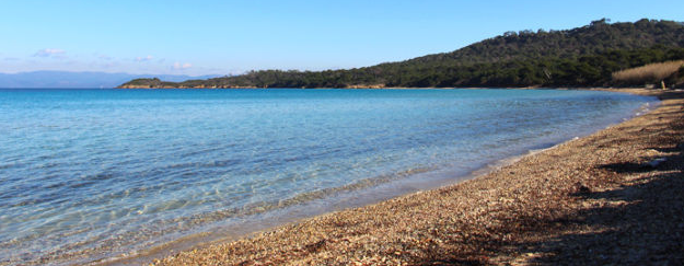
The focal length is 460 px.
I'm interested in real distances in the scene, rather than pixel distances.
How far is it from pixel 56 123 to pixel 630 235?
35433 millimetres

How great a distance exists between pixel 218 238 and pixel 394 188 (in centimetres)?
499

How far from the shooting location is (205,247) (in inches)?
292

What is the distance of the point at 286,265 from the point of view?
5908mm

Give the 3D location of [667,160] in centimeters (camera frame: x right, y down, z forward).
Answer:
(739, 62, 1043)

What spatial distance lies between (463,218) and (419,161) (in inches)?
314

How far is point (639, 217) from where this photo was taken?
6303 millimetres

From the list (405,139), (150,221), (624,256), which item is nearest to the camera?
(624,256)

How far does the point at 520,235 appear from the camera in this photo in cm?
622

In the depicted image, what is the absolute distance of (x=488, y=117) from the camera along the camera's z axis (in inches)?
1303

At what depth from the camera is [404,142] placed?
20071 millimetres

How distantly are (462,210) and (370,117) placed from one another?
91.4 feet

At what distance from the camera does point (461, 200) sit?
8.85 metres

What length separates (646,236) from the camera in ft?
17.8

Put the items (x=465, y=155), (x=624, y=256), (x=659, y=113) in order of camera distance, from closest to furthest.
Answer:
(x=624, y=256)
(x=465, y=155)
(x=659, y=113)

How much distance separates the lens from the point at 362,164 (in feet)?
48.4

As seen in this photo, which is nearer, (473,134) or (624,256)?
(624,256)

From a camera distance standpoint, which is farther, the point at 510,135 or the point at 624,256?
the point at 510,135

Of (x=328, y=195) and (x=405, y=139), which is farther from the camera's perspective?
(x=405, y=139)

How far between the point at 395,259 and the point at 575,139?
1585 centimetres

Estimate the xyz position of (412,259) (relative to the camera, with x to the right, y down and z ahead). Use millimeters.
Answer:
(858, 1553, 5634)

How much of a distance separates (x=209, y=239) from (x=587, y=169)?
8.65 meters

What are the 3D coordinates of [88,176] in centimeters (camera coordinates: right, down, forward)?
(-716, 123, 1307)
